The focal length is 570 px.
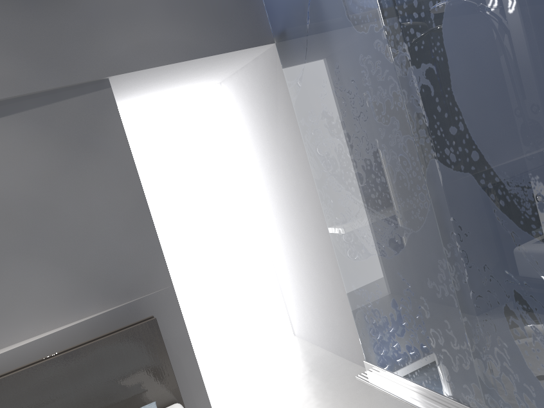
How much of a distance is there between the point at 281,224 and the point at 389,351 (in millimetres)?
1247

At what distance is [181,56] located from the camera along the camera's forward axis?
2993mm

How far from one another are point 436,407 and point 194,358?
124 centimetres

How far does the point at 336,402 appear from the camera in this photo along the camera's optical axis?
315 centimetres

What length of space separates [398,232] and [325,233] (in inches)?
31.4

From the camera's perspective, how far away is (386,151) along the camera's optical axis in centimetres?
254

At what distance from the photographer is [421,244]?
99.2 inches

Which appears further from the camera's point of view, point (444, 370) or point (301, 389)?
point (301, 389)

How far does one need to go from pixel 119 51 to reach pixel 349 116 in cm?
119

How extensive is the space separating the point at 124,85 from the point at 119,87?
26 mm

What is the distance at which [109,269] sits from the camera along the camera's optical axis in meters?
2.85

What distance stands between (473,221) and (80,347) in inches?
70.1

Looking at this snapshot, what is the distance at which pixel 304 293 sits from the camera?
3977mm

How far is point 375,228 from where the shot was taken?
9.29 ft

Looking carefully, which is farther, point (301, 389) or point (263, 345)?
point (263, 345)

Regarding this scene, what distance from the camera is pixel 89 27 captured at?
2806 mm

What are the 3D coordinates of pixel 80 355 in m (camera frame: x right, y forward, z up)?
(-0.86, 2.59, -0.68)

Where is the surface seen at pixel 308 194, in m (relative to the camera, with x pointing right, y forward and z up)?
(0.22, 3.45, 0.06)

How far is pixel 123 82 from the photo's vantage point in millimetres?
3085

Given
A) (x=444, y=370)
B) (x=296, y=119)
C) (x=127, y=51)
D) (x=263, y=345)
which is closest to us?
(x=444, y=370)

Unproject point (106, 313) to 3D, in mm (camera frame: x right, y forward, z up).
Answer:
(-806, 2807, -534)

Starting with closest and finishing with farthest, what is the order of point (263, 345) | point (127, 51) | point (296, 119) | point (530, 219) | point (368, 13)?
point (530, 219) < point (368, 13) < point (127, 51) < point (296, 119) < point (263, 345)

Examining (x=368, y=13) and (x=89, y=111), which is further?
(x=89, y=111)
